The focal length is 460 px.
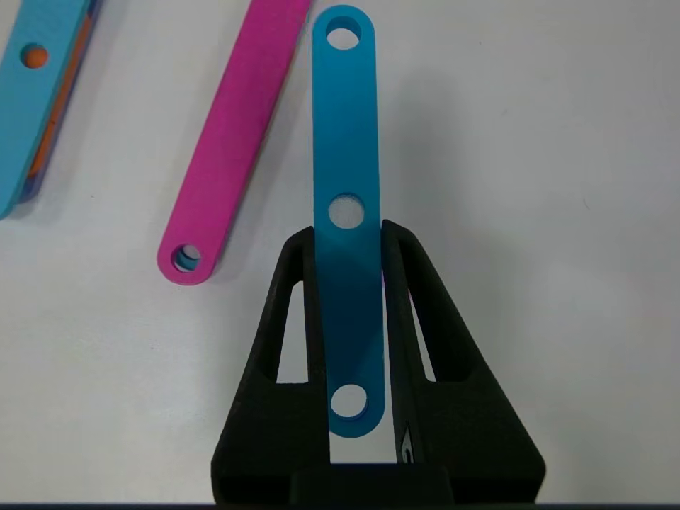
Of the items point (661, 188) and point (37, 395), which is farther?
point (661, 188)

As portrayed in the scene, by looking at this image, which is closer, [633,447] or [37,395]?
[37,395]

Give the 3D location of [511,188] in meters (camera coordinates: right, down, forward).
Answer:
(0.064, -0.025, 0.178)

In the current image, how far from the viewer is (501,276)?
0.173m

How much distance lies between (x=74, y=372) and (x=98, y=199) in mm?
61

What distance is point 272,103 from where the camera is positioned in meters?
0.160

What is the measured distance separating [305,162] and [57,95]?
0.293ft

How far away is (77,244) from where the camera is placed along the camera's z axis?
6.17 inches

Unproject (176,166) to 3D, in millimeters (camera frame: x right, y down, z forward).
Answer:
(-59, -32, 164)

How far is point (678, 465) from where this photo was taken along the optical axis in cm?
17.4

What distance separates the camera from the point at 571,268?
177 millimetres

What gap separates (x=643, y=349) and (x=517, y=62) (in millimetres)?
118

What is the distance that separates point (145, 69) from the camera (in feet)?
0.544

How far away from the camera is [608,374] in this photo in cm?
17.4

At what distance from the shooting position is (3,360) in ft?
0.492

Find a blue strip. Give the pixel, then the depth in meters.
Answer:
[345,141], 0.130 meters

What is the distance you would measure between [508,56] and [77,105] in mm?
163

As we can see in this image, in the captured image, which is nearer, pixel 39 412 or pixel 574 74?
pixel 39 412
